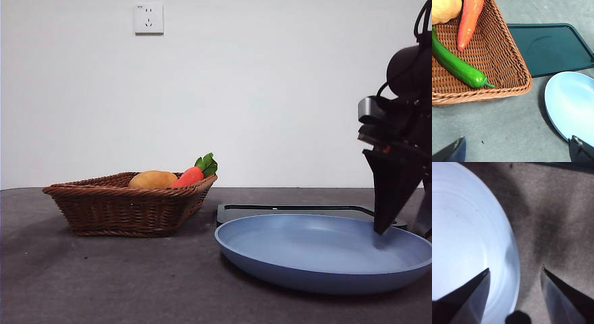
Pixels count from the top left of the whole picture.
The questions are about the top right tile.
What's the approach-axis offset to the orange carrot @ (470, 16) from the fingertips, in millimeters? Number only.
358
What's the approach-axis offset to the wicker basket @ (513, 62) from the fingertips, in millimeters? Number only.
307
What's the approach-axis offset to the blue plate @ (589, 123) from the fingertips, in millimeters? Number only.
321
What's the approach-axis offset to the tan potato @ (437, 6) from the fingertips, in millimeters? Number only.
334
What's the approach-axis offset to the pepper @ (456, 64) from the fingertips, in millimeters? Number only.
268
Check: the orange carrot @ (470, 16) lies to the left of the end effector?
yes
